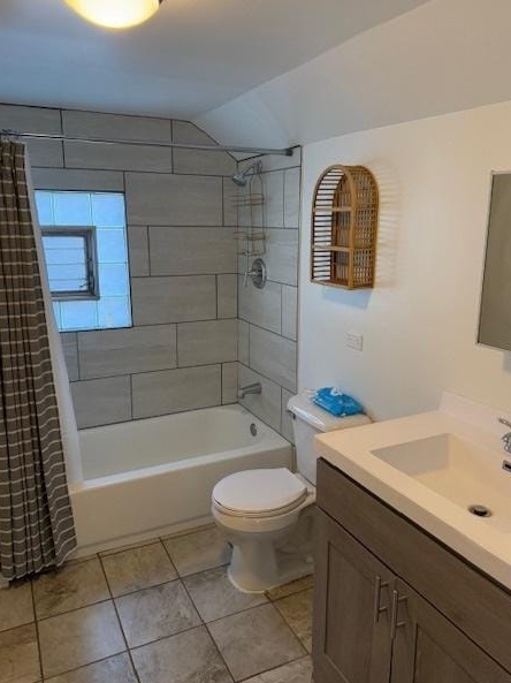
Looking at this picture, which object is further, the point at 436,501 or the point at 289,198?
the point at 289,198

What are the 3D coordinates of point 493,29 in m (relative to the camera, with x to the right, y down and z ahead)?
(0.64, -0.85, 1.44)

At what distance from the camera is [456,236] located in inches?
73.7

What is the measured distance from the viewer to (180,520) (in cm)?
291

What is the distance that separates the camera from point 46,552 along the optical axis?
2.54 m

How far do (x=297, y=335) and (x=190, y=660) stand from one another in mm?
1590

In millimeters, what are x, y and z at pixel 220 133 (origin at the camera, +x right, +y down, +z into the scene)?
(-210, -1246, 3169)

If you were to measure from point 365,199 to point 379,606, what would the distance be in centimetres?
153

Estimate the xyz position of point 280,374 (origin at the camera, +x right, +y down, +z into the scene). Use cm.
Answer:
(15, 20, 315)

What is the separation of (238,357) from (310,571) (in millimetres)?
1538

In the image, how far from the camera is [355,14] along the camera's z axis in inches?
62.2

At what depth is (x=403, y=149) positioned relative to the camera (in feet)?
6.77

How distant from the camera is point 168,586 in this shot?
250cm

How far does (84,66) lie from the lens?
7.09 feet

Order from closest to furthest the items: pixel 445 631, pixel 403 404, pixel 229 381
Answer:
1. pixel 445 631
2. pixel 403 404
3. pixel 229 381

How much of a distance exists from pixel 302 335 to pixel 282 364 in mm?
301

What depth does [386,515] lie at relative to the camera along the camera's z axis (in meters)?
1.48

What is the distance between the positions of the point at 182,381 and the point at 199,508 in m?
0.92

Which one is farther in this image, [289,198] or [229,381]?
[229,381]

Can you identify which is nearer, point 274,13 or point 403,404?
point 274,13

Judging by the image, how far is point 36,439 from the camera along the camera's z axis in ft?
7.95

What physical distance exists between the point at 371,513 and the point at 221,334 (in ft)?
7.30

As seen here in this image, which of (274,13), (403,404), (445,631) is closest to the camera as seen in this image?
(445,631)
